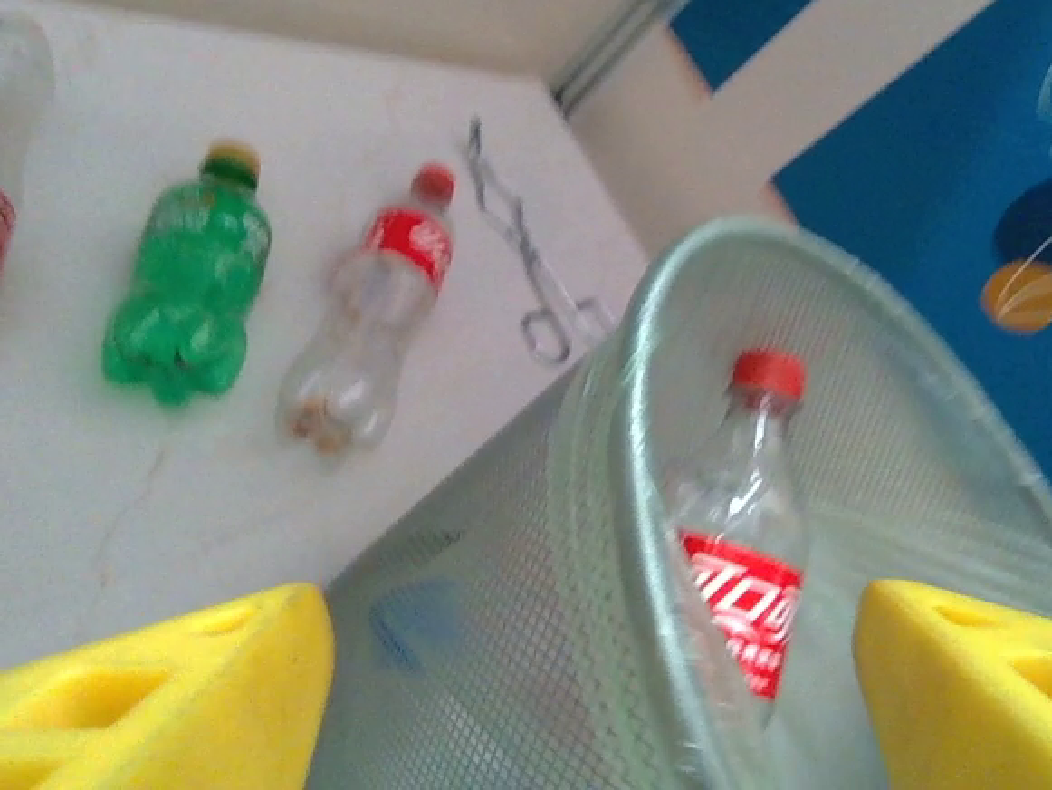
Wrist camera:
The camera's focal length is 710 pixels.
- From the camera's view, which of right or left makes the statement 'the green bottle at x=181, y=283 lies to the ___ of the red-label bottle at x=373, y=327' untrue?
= right
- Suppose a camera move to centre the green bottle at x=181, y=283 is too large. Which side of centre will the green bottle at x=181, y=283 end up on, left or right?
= right
